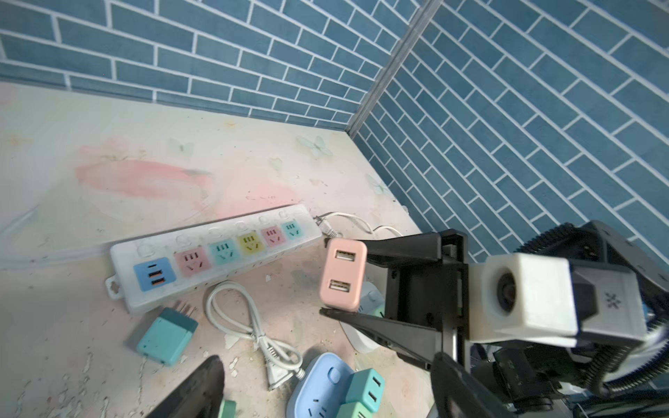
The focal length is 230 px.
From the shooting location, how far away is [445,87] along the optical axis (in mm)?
693

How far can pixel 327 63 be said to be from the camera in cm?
64.8

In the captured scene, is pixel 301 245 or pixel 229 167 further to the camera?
pixel 229 167

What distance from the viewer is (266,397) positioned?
28.9 centimetres

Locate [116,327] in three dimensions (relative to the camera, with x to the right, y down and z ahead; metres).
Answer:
(-0.230, 0.106, 0.256)

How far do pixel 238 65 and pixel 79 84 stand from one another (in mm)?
282

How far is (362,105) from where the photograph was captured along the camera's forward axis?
868mm

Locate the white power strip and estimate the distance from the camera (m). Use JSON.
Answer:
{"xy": [231, 231], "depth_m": 0.358}

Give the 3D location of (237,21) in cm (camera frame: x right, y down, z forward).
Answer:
(-17.7, -37.7, 46.6)

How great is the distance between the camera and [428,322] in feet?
0.549

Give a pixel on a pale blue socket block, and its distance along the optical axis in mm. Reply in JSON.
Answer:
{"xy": [326, 372], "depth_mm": 318}

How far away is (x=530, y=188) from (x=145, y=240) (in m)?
0.820

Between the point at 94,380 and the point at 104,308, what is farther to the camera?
the point at 104,308

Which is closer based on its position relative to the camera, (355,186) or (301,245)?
(301,245)

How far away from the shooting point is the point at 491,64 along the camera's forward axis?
0.611 meters

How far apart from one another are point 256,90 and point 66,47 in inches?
12.85

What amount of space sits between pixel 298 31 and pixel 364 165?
39.4cm

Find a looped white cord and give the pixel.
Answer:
(250, 326)

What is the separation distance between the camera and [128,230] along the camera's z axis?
31.6 centimetres

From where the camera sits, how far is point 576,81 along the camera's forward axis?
518mm

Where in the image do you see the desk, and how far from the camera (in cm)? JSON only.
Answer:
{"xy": [72, 202], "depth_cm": 30.1}

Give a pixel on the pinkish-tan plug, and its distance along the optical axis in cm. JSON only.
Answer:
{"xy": [343, 253], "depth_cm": 15.0}
